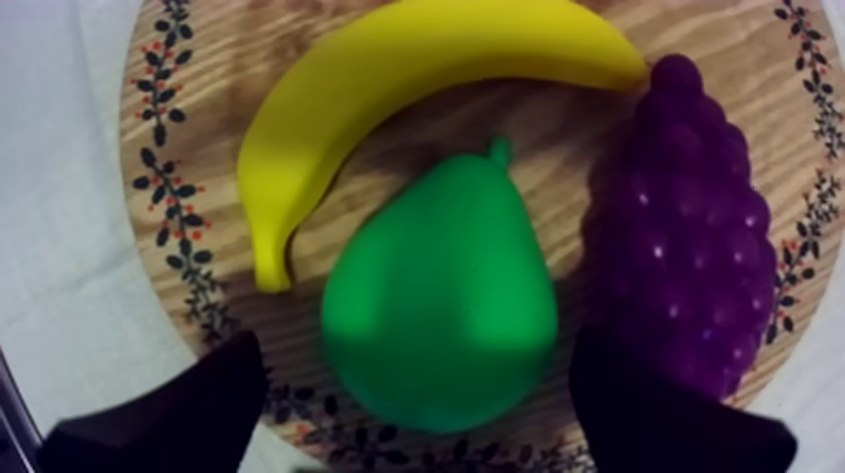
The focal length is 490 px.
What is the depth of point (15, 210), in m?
0.166
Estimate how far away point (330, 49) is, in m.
0.133
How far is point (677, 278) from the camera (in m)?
0.121
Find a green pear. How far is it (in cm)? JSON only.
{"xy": [440, 296], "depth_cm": 11.3}
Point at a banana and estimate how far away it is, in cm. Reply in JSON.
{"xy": [376, 89], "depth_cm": 13.6}
